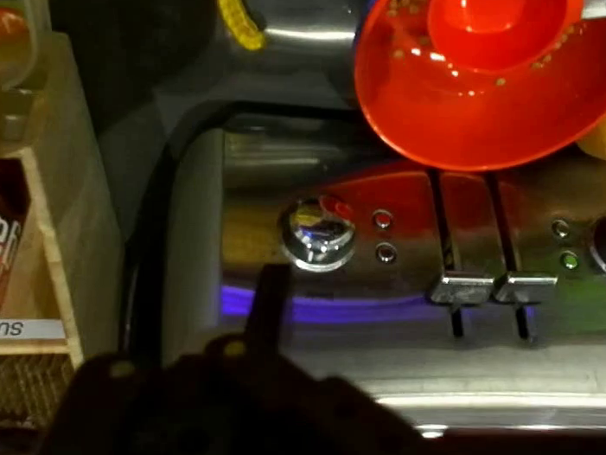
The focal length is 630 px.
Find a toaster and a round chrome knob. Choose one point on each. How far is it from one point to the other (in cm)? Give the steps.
Toaster: at (399, 348), depth ≈ 28.4 cm
Round chrome knob: at (318, 233), depth ≈ 28.9 cm
Difference in the image plane ≈ 6.3 cm
Depth difference = 28.9 - 28.4 = 0.5 cm
Straight-line distance = √(difference in the image plane² + depth difference²) = √(6.3² + 0.5²) = 6.3 cm
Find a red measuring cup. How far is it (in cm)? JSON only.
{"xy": [487, 6], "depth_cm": 30.3}
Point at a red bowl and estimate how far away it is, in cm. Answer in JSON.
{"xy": [487, 122], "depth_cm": 34.4}
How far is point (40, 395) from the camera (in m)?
0.360
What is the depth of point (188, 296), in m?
0.293
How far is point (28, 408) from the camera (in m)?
0.366
